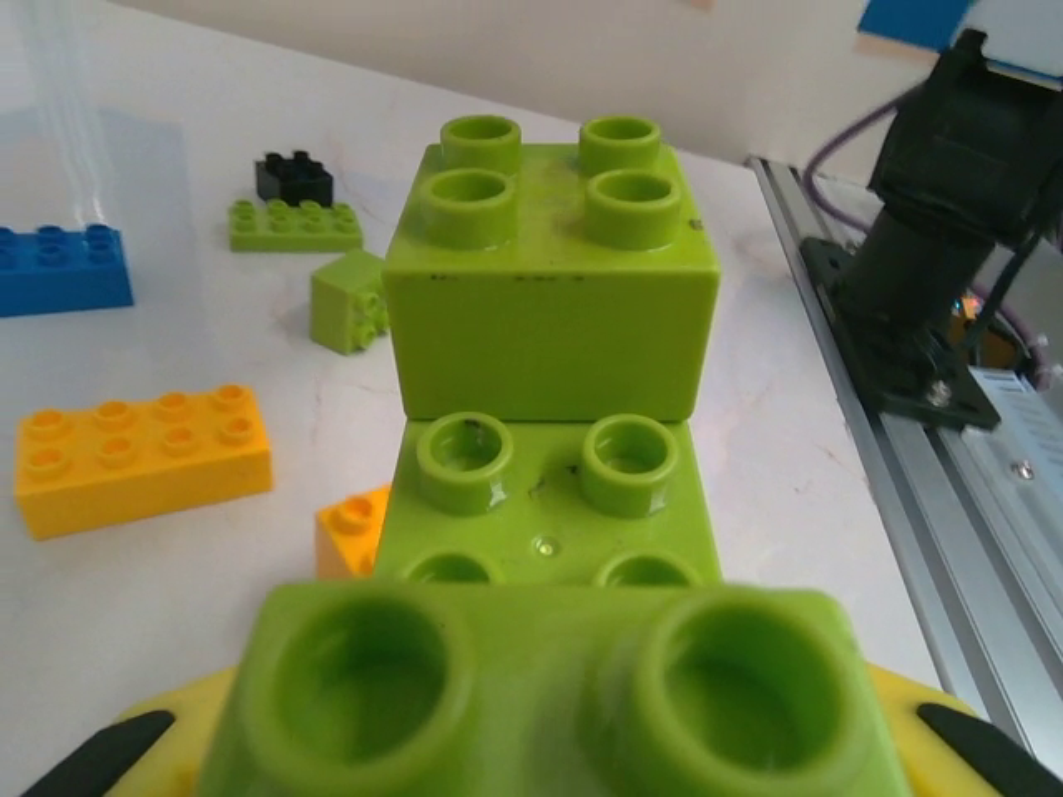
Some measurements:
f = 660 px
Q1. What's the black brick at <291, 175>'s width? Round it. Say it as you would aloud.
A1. Four centimetres.

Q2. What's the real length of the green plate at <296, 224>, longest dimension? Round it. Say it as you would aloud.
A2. Six centimetres.

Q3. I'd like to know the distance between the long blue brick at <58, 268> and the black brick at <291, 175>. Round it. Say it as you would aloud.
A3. Thirteen centimetres.

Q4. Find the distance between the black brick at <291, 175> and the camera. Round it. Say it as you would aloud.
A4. Thirty-four centimetres.

